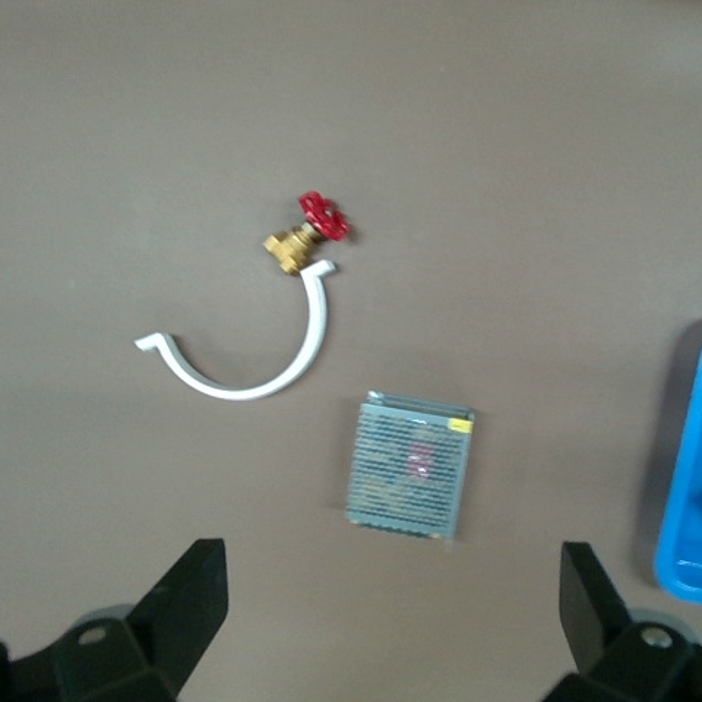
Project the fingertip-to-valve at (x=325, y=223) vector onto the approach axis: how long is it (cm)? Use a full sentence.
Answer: Moving straight along its axis, the tool tip reaches the level of the valve at (x=325, y=223) after 34.3 cm.
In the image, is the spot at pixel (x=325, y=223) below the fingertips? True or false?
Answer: False.
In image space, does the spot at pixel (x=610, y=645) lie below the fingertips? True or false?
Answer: True.
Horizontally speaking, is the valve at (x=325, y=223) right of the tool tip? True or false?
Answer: False.
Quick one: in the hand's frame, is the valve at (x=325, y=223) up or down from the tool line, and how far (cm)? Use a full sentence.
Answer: Aligning the fingers with the valve at (x=325, y=223), as seen in the wrist camera, takes a vertical move of 15.0 cm up.
